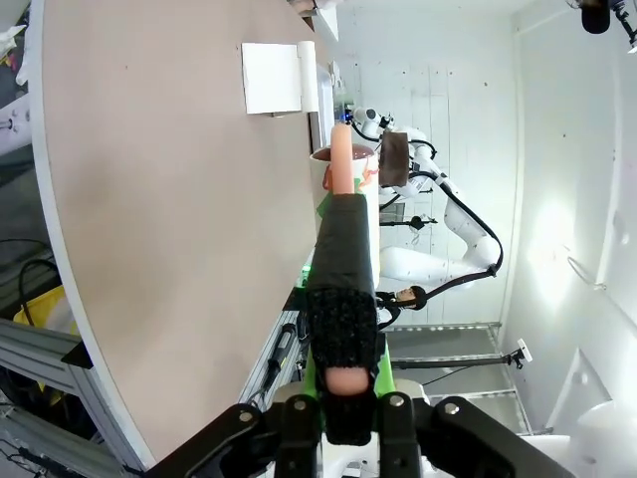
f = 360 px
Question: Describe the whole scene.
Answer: The view is turned sideways and shows a large tan tabletop with a white square object and a cup with red and green decoration near its edge. A black gripper reaches in from the bottom of the picture. Behind the table are white robot arms with black cables, in a room with white walls.

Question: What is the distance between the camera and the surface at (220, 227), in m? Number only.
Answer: 0.39

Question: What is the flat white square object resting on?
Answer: The white square object is resting on the tan tabletop.

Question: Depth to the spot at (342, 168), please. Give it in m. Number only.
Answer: 0.16

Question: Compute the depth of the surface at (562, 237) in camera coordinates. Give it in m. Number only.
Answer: 2.62

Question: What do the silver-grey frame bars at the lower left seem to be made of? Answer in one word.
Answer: Metal

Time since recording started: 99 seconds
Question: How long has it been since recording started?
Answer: 99 seconds

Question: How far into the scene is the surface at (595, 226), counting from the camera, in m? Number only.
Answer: 2.09

